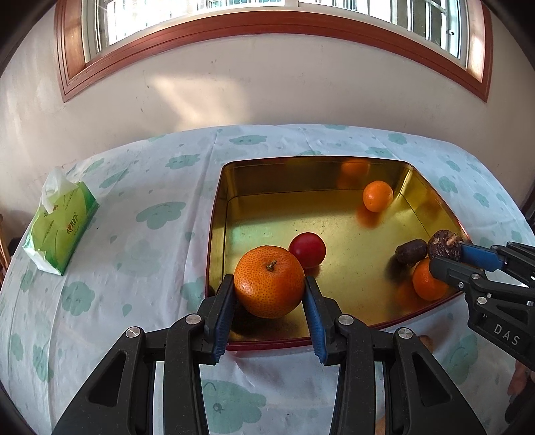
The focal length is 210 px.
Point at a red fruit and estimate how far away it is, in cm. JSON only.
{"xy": [308, 249], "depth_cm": 16.1}
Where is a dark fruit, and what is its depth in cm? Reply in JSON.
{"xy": [410, 251], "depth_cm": 15.2}
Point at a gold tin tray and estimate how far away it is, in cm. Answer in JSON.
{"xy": [268, 177], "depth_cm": 22.5}
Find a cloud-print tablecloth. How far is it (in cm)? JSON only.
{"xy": [150, 234], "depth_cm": 20.7}
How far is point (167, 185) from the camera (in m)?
0.268
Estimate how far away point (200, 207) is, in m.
0.234
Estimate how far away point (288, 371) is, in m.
0.119
